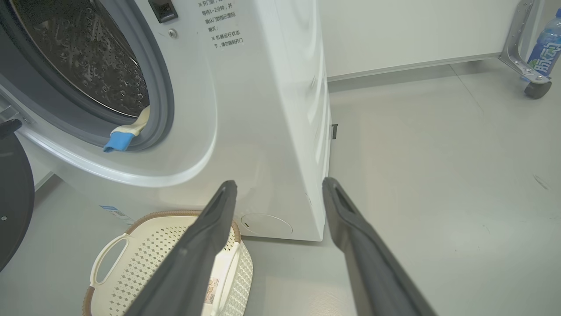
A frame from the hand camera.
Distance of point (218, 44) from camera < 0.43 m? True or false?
true

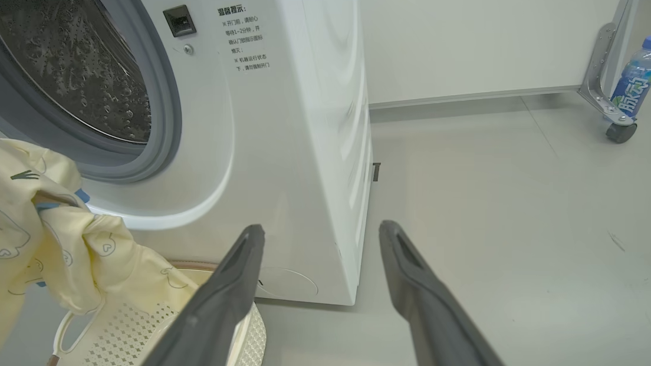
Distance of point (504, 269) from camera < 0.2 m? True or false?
false

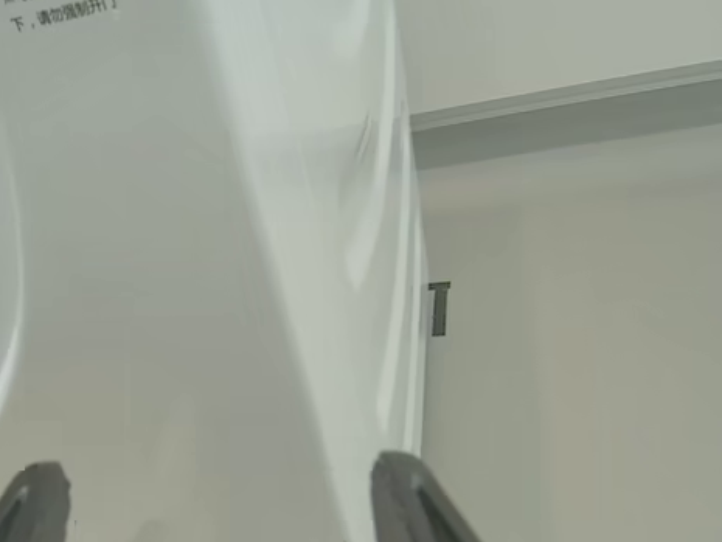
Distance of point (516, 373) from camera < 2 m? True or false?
true

